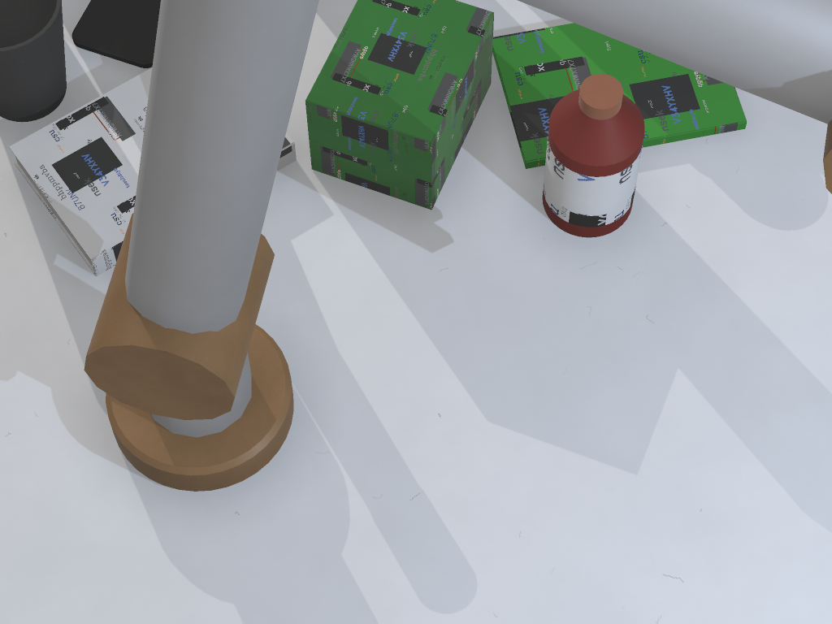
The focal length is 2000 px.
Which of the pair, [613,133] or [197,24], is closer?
[197,24]

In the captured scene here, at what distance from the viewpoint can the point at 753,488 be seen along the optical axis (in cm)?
139.6

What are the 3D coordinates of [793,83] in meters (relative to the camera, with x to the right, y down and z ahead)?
(0.166, -0.101, 0.882)

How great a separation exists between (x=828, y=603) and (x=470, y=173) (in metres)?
0.420

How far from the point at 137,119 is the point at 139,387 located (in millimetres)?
306

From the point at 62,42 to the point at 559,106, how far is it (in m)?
0.380

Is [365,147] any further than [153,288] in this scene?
Yes

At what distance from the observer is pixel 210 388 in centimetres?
126.6

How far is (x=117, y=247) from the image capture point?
146.8 centimetres

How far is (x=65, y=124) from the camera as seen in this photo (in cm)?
151.8

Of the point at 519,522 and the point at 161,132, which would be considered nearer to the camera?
the point at 161,132

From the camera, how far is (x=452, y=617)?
135.1cm

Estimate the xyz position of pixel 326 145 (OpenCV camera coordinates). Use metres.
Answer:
(-0.067, -0.123, 1.487)

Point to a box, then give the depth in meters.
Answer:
(400,95), 1.446 meters

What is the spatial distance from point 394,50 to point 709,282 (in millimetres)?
288

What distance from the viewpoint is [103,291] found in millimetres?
1475

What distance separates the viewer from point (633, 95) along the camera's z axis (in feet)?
5.069

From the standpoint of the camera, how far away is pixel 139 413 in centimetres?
138.7
